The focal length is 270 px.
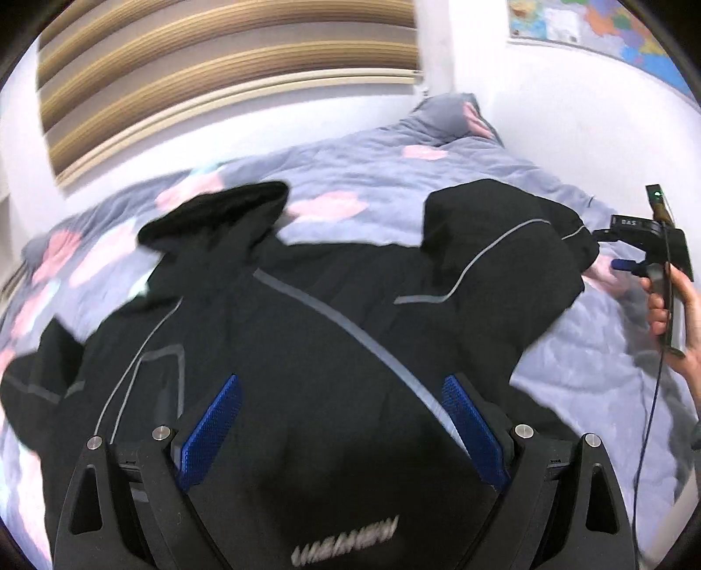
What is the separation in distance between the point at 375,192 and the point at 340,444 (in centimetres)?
48.3

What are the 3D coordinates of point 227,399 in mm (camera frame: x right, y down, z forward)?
(-46, 40, 94)

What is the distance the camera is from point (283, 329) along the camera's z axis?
281 mm

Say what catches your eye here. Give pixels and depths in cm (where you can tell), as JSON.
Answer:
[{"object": "window blind", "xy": [218, 65]}, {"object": "blue-grey cover", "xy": [591, 364]}, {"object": "large black jacket", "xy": [316, 333], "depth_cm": 27.2}, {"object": "map", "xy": [614, 26]}, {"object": "pillow", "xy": [446, 118], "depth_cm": 67.8}]

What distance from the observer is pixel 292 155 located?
2.350ft

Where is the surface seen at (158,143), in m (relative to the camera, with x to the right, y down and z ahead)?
(-0.610, -0.509, 0.620)

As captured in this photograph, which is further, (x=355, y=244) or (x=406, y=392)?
(x=355, y=244)

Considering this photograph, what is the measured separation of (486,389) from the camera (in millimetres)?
182

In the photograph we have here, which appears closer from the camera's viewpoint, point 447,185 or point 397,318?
point 397,318

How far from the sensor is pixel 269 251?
0.37m

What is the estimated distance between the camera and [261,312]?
30.0 centimetres

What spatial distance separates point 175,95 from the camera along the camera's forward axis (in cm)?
52.4

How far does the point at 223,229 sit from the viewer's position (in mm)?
435

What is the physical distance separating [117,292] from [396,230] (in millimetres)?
521

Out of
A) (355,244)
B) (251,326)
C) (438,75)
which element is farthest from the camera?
(438,75)

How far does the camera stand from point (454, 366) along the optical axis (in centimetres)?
21.1

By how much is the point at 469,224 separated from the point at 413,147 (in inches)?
22.99

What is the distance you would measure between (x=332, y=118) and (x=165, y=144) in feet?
1.91
